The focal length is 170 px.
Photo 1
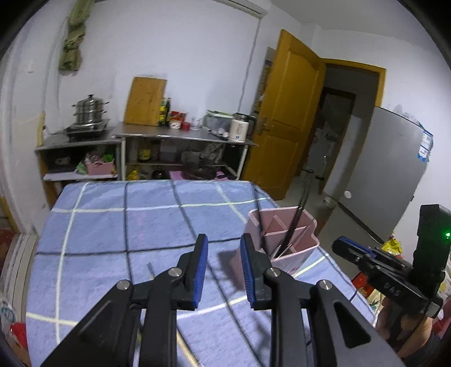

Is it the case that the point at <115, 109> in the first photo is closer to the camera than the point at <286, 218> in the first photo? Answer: nope
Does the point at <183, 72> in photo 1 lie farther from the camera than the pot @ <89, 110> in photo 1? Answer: yep
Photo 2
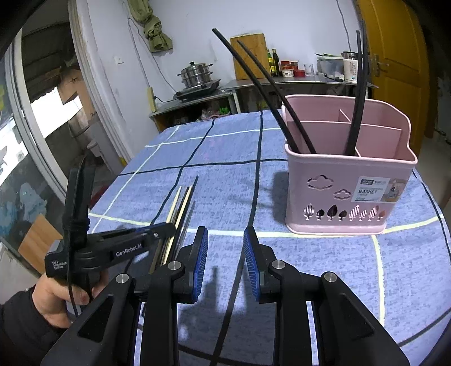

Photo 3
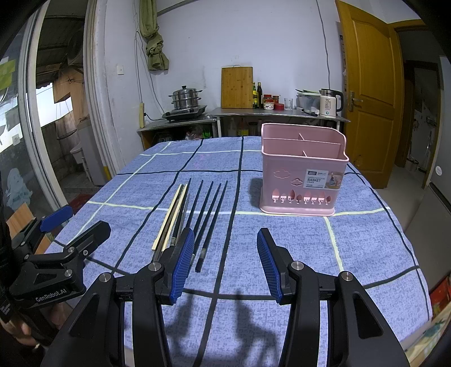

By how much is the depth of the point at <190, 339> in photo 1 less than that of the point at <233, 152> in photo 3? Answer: 0.356 m
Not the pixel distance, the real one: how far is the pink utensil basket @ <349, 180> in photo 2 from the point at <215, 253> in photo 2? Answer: 0.169 m
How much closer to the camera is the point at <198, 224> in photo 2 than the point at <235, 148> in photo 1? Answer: 1.455 m
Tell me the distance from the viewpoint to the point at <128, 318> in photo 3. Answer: 0.142 m
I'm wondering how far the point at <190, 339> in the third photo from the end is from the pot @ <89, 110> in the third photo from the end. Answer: 1.371 m
